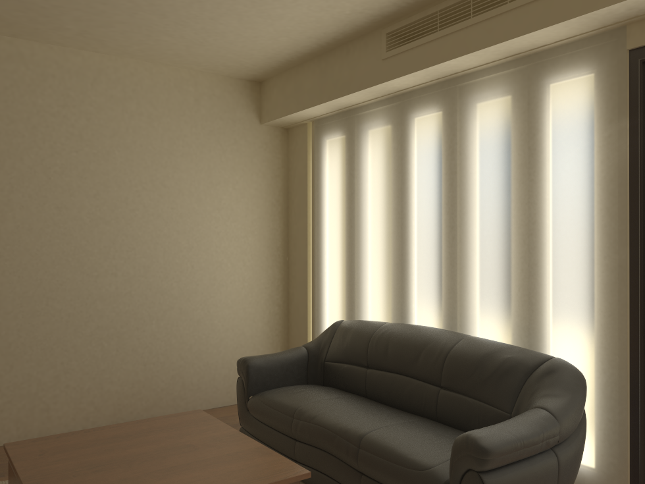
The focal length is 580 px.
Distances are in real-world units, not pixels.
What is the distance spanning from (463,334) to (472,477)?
3.94ft

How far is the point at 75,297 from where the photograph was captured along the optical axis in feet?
15.0

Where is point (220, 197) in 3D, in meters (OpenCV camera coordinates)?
(-0.92, -0.40, 5.29)

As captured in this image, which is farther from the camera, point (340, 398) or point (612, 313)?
point (340, 398)

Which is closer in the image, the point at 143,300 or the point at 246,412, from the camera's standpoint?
the point at 246,412

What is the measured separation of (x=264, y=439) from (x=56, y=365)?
1781mm

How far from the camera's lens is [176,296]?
5043 millimetres

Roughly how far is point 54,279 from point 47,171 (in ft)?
2.71

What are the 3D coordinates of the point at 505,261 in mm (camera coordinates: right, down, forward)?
(1128, 121, 3589)

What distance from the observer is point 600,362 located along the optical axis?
3.09 m

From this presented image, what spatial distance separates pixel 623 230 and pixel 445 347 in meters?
1.18

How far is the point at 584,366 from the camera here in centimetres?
317

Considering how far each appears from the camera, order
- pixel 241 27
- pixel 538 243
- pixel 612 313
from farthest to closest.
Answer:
1. pixel 241 27
2. pixel 538 243
3. pixel 612 313

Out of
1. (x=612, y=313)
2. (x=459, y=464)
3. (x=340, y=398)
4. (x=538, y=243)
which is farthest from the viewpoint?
(x=340, y=398)

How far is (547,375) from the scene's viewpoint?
301 centimetres

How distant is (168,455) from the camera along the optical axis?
2741 mm

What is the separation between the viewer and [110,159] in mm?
4724

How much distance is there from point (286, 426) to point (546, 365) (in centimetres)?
162

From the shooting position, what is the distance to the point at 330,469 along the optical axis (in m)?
3.33

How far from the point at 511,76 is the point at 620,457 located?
7.28ft

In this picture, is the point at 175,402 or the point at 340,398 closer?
the point at 340,398

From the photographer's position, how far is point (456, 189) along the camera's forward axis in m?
3.91

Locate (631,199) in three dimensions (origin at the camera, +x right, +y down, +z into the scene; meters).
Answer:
(1.58, -0.22, 2.98)
